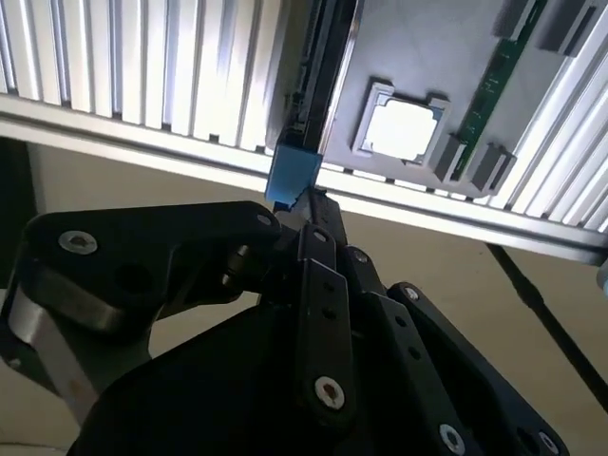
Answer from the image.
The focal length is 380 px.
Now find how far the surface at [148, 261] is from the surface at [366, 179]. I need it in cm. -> Measured point to point, the surface at [366, 179] and the surface at [148, 261] are 28.2 cm apart.
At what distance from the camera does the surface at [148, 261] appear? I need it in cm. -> Looking through the camera, the surface at [148, 261] is about 7.7 cm away.
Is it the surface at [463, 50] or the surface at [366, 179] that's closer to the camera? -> Of the surface at [463, 50] and the surface at [366, 179], the camera is closer to the surface at [463, 50].
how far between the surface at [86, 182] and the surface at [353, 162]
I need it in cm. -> Taking depth into account, the surface at [86, 182] and the surface at [353, 162] are 119.2 cm apart.
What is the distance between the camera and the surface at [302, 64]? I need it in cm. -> The distance from the camera to the surface at [302, 64] is 14.7 cm.
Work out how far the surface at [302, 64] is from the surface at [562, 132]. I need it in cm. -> In the real scene, the surface at [302, 64] and the surface at [562, 132] are separated by 27.3 cm, point to point.
